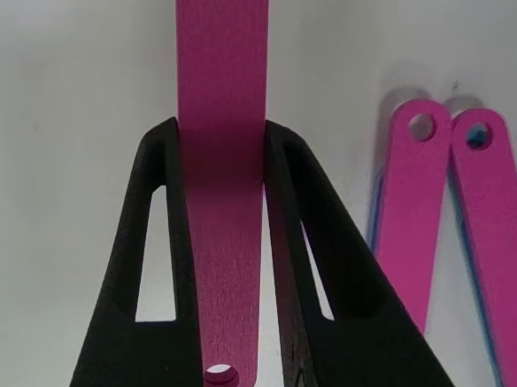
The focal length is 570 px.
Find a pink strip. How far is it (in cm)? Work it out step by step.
Position in the image: (222, 28)
Edge pixels: (178, 128), (264, 128)
Apparent span = 264 - 178 = 86 px
True span ≈ 1.8 cm
Depth = focal length * true span / apparent span = 570 * 1.8 / 86 = 11.9 cm
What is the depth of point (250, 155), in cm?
12.2
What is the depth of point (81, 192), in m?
0.193
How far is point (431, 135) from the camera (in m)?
0.185
